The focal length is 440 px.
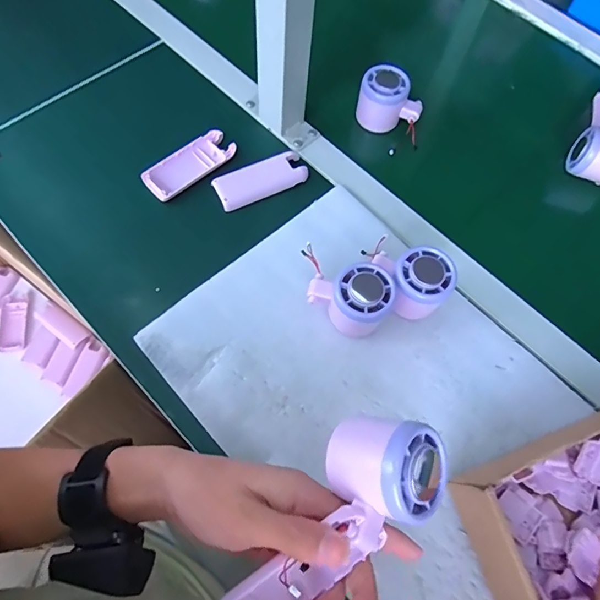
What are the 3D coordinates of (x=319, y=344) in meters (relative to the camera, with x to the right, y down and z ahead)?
(0.019, 0.043, 0.420)

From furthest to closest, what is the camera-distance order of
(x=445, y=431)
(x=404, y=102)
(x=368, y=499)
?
(x=404, y=102)
(x=445, y=431)
(x=368, y=499)

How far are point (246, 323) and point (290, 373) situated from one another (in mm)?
63

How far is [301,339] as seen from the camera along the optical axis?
419 mm

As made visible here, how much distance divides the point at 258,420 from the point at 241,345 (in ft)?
0.233

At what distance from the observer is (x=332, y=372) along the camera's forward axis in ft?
1.363

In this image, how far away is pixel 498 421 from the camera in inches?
15.66

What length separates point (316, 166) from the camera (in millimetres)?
512

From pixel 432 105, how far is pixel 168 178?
61.2 centimetres

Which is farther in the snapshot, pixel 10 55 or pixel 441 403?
pixel 10 55

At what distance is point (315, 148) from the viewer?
1.721 feet

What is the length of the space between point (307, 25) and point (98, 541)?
47.2 cm

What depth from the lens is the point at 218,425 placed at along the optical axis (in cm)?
39.0

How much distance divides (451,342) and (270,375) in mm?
181

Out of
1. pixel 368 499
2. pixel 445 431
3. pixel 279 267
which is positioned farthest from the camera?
pixel 279 267

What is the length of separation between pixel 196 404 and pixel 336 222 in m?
0.236

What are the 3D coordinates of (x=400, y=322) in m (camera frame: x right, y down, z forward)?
(0.101, 0.022, 0.438)

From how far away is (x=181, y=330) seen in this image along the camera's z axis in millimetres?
418

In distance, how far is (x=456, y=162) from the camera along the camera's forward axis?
36.70 inches

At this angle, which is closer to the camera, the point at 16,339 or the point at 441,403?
the point at 441,403

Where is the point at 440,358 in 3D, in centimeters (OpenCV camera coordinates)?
(13.6, 5.7, 42.6)

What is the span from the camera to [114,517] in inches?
11.96
